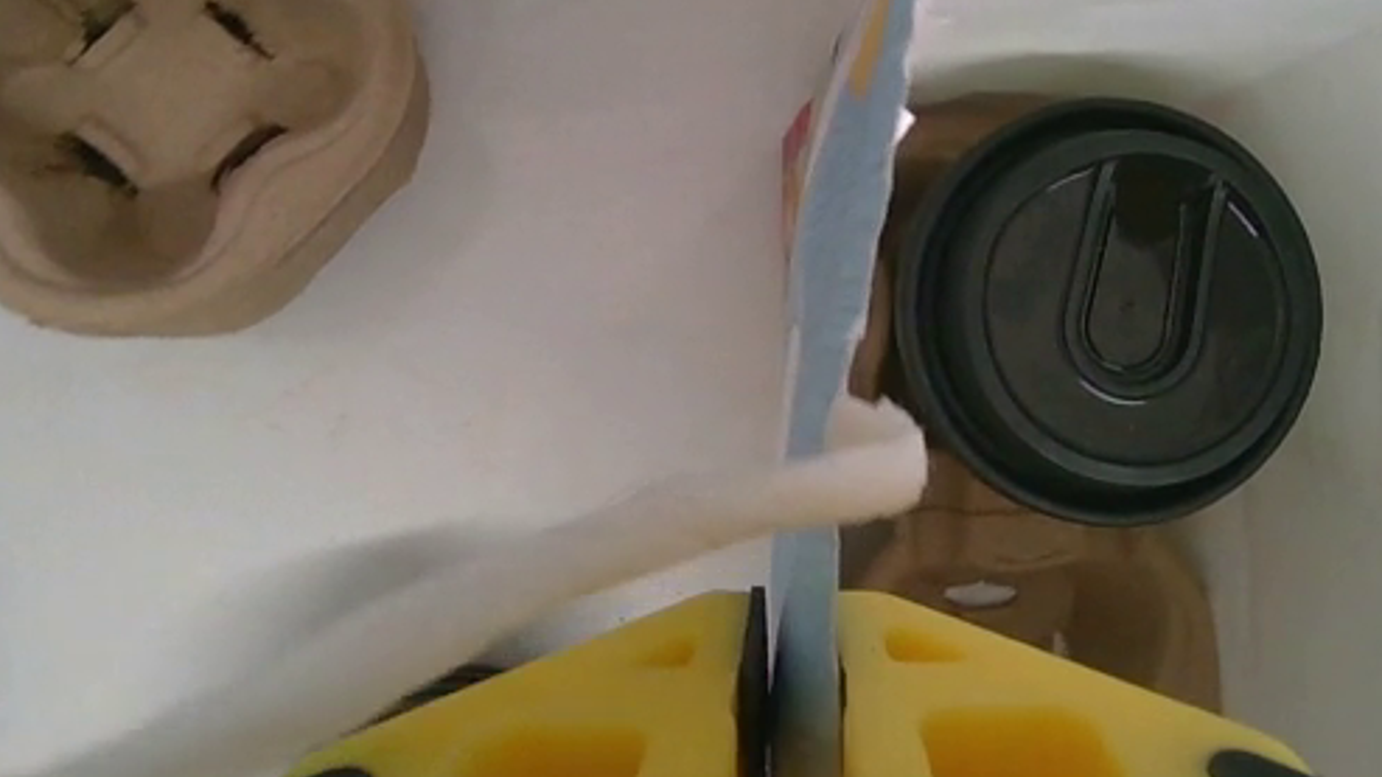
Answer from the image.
- Would you say the low black ribbed lid disc is wider than 6.4 inches?
A: Yes B: No
- B
- Which sits closer to the camera, the brown cardboard carrier insert at (x=149, y=93) or the low black ribbed lid disc, in this frame?
A: the low black ribbed lid disc B: the brown cardboard carrier insert
- A
